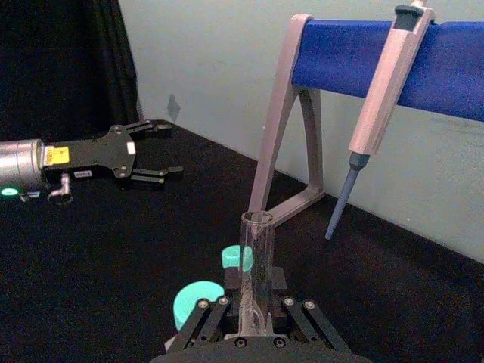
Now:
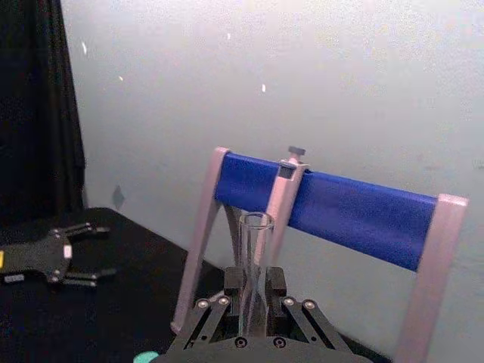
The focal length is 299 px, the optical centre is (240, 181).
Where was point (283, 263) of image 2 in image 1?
[367, 165]
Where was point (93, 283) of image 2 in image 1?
[161, 180]
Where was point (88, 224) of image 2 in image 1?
[148, 122]
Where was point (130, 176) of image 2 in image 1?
[184, 82]
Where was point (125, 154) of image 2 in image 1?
[177, 57]
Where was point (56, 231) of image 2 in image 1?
[117, 127]
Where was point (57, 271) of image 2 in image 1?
[123, 167]
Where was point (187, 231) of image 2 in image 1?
[251, 137]
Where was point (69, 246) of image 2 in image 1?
[132, 143]
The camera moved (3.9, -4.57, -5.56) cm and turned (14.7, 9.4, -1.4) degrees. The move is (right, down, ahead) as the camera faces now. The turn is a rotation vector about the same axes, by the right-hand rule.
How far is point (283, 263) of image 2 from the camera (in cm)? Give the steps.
Match in image 1: (367, 165)
Lens distortion: small
Corrected for the turn = (367, 165) rotated by (-14.7, -9.4, 1.4) degrees = (314, 244)
Shift in x = 314 - 283 = 31 px
Pixels from centre = 314 - 240 = 74 px
Depth = (focal length · move right - pixels from centre · move ahead) / shift = (299 · 3.9 - 74 · (-5.56)) / 31 = (1166.1 - (-411.44)) / 31 = 1577.54 / 31 = 50.9 cm
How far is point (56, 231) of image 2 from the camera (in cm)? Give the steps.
Match in image 1: (117, 127)
Lens distortion: small
Corrected for the turn = (117, 127) rotated by (-14.7, -9.4, 1.4) degrees = (58, 199)
Shift in y = 199 - 231 = -32 px
Pixels from centre = 199 - 181 = 18 px
Depth = (focal length · move down - pixels from centre · move ahead) / shift = (299 · (-4.57) - 18 · (-5.56)) / (-32) = (-1366.43 - (-100.08)) / (-32) = -1266.35 / (-32) = 39.6 cm
